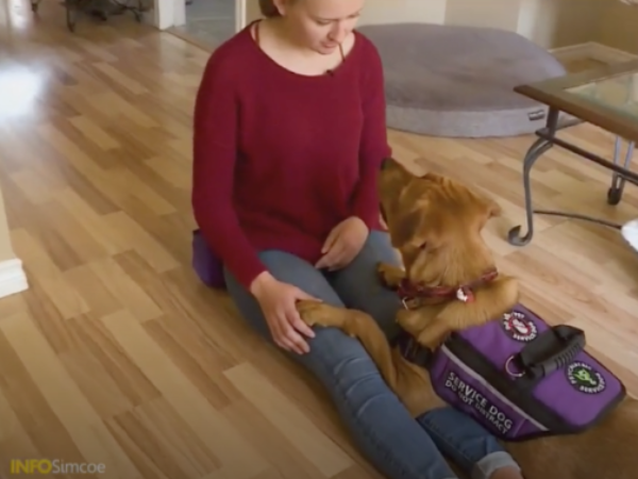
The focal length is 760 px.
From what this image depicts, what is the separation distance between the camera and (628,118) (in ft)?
5.95

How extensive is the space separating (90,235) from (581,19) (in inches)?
121

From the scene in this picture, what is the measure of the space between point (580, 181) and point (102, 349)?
170cm

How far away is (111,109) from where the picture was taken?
2990mm

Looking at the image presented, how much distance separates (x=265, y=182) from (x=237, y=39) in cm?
30

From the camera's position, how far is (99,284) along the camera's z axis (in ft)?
6.20

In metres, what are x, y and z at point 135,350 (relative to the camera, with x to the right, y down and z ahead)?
(-0.40, 0.25, 1.67)

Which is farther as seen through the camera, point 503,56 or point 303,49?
point 503,56

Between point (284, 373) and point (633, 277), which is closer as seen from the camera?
point (284, 373)

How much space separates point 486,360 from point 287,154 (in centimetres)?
60

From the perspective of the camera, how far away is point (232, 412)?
1.51 m

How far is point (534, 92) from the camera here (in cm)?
196

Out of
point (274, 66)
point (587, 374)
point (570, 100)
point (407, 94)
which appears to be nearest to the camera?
point (587, 374)

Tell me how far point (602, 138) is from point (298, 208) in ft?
5.86

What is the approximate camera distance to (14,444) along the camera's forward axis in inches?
55.6

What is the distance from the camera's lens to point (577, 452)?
46.6 inches

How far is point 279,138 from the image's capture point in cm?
155

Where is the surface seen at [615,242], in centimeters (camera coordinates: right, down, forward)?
(86, 1, 221)

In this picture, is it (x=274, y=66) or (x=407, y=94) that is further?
(x=407, y=94)

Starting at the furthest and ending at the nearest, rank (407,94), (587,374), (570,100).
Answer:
(407,94) → (570,100) → (587,374)

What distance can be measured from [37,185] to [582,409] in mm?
1787

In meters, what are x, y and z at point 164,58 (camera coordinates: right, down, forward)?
(-0.75, -0.87, 3.64)

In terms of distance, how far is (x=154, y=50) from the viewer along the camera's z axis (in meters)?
3.75
